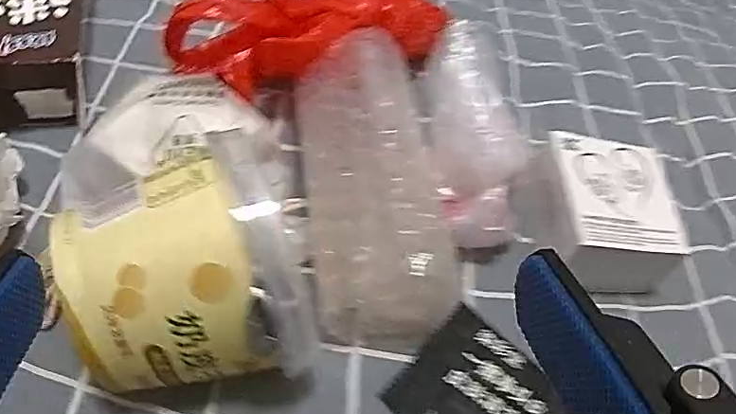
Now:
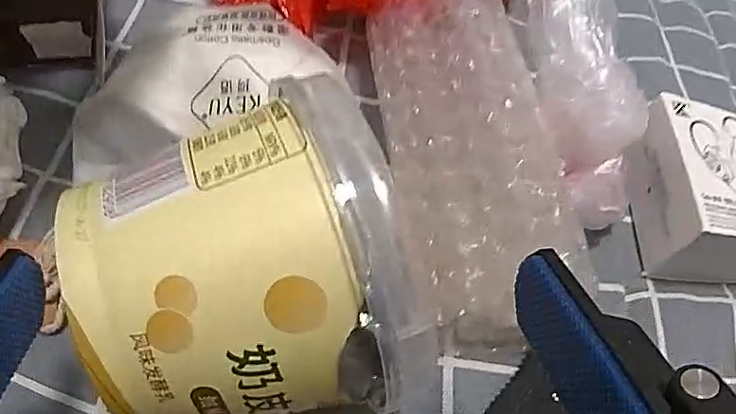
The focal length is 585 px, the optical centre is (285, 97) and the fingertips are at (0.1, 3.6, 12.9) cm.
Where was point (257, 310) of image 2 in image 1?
[186, 287]
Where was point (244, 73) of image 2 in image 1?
[192, 128]
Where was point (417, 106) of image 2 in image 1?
[326, 151]
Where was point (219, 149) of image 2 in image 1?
[162, 181]
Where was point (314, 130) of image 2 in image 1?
[227, 168]
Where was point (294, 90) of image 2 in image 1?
[215, 140]
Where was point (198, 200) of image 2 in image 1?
[147, 214]
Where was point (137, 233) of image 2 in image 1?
[106, 237]
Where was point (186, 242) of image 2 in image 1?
[139, 242]
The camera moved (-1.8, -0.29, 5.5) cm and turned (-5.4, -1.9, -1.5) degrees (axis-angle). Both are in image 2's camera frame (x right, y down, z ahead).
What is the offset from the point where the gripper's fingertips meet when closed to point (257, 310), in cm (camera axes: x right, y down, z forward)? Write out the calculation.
Same point in image 1: (186, 287)
Lens distortion: small
With the camera's turn undone = (186, 287) rotated by (5.4, 1.9, 1.5) degrees = (204, 225)
Parallax in y = 225 − 310 = -85 px
Pixels from centre = 225 − 97 = 128 px
Depth = (focal length × move down − pixels from centre × move ahead) ÷ parallax = (585 × (-0.29) − 128 × 5.5) ÷ (-85) = (-169.65 − 704) ÷ (-85) = -873.65 ÷ (-85) = 10.3 cm
Right of the camera = (x − centre x) × depth ÷ focal length = (257 − 285) × 10.3 ÷ 585 = -0.5 cm
Down from the camera = (y − centre y) × depth ÷ focal length = (310 − 97) × 10.3 ÷ 585 = 3.8 cm
Offset = (right, down, depth) − fingertips = (-0.5, 3.8, 10.3) − (0.1, 3.6, 12.9) = (-0.6, 0.2, -2.6) cm
Is that point where the fingertips would close? maybe
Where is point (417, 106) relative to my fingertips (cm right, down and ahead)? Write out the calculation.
Same point in image 1: (326, 151)
Lens distortion: small
With the camera's turn undone = (326, 151) rotated by (5.4, 1.9, 1.5) degrees = (345, 97)
Parallax in x = 345 − 417 = -72 px
Pixels from centre = 345 − 285 = 60 px
Depth = (focal length × move right − pixels from centre × move ahead) ÷ parallax = (585 × (-1.8) − 60 × 5.5) ÷ (-72) = (-1053 − 330) ÷ (-72) = -1383 ÷ (-72) = 19.2 cm
Right of the camera = (x − centre x) × depth ÷ focal length = (417 − 285) × 19.2 ÷ 585 = 4.3 cm
Down from the camera = (y − centre y) × depth ÷ focal length = (106 − 97) × 19.2 ÷ 585 = 0.3 cm
Offset = (right, down, depth) − fingertips = (4.3, 0.3, 19.2) − (0.1, 3.6, 12.9) = (4.2, -3.3, 6.3) cm
Is that point where the fingertips would close? no
